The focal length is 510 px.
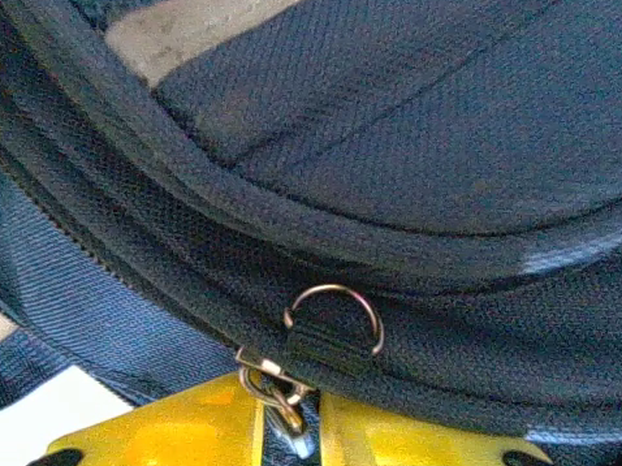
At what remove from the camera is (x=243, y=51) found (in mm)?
71

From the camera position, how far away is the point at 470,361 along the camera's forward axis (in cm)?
7.3

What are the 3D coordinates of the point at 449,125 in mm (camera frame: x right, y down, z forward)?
(20, -15, 73)

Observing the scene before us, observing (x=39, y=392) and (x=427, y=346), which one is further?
(x=39, y=392)

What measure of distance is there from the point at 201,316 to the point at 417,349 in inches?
1.23

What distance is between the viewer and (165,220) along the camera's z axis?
0.074 meters

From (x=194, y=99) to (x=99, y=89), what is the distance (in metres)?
0.012

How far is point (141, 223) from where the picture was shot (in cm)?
7.5

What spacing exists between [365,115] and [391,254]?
2.0 centimetres

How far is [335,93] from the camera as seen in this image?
0.071m

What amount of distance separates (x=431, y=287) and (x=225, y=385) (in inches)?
1.45

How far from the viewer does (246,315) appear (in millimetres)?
74

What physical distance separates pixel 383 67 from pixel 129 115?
0.036 meters

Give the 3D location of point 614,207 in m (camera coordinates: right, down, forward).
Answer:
(0.041, -0.003, 0.071)

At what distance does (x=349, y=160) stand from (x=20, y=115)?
0.049 metres

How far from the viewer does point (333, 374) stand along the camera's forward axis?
7.2cm

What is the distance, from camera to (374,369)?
0.073 m

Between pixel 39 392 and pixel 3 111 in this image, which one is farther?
pixel 39 392

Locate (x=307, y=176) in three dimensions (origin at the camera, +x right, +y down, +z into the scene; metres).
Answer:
(0.000, -0.008, 0.070)

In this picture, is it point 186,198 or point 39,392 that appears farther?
point 39,392

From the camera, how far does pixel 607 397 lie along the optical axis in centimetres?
7.3
